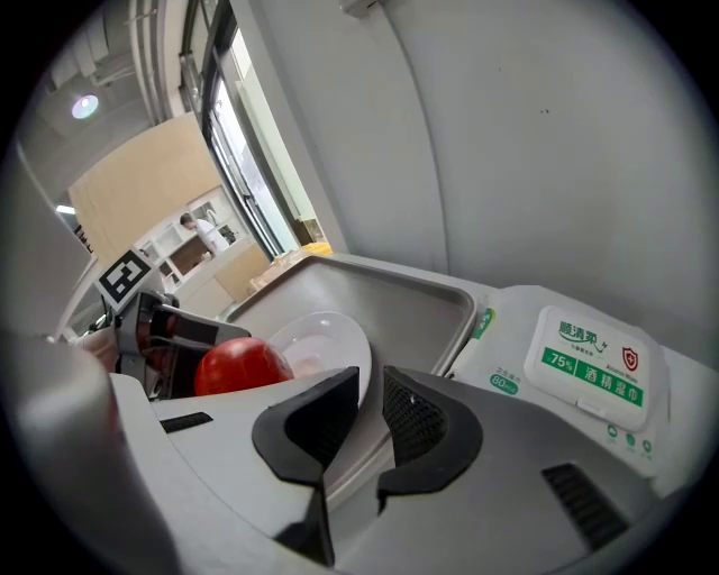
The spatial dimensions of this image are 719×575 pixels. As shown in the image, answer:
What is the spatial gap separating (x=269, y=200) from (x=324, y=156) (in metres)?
1.41

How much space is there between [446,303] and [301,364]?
0.18 metres

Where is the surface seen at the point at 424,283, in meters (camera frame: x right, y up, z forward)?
(0.070, 0.000, 0.199)

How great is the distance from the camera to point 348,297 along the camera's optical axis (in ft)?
0.83

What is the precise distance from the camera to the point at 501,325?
0.329ft

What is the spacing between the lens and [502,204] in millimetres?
199

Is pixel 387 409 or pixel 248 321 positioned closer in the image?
pixel 387 409

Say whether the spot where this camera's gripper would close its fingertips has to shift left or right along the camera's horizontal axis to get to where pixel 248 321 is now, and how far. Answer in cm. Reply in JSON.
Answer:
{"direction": "left", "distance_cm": 22.9}

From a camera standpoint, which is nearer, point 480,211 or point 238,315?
point 480,211

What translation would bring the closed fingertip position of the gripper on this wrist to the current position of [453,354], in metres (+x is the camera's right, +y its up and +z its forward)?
(0.072, 0.000, 0.006)

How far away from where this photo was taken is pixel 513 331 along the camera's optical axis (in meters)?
0.09

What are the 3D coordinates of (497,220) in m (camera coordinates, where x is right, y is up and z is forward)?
(0.205, 0.099, 0.219)

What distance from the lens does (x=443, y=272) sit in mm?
346

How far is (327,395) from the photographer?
0.07 meters

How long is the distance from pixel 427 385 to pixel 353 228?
17.03 inches

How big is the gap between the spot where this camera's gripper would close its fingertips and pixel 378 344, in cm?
6.9

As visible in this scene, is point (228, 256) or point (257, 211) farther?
point (257, 211)

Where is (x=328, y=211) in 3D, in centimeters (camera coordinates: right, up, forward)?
(-10.5, 19.9, 44.2)

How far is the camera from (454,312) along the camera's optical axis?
16.0 cm

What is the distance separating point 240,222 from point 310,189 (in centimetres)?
104.2

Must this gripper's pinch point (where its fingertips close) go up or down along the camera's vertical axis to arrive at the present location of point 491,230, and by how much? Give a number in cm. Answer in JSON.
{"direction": "up", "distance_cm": 13.9}

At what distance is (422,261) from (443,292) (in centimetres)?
20.2

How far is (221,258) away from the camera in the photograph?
983 mm

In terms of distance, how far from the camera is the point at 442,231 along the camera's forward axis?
0.30 meters

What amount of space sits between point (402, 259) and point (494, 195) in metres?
0.24

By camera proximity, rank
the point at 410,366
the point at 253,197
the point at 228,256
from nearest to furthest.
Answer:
the point at 410,366 < the point at 228,256 < the point at 253,197

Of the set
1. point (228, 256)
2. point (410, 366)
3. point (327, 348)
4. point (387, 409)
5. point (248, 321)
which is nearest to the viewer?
point (387, 409)
